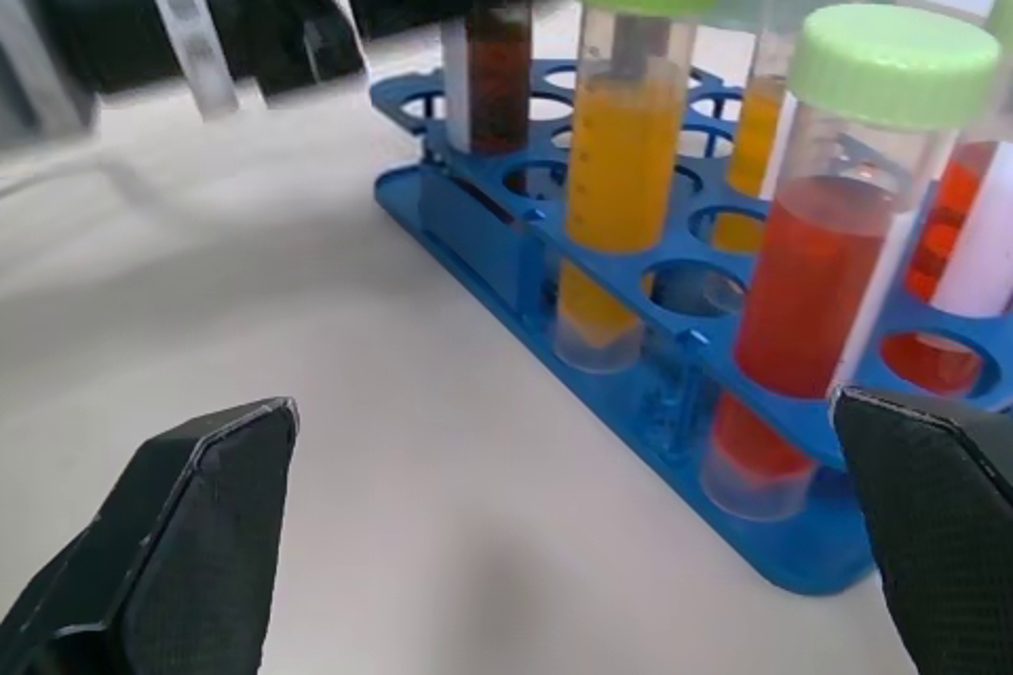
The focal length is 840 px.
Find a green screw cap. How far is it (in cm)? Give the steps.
Pixel: (893, 66)
Opposite edges: (798, 45), (991, 88)
Span in the image = sqrt((991 - 798)**2 + (88 - 45)**2) = 198 px
Actual span ~ 3.3 cm
Depth = focal length * actual span / span in the image = 840 * 3.3 / 198 = 14.0 cm
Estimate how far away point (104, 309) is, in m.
0.267
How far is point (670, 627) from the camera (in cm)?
18.3
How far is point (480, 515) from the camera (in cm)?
20.6
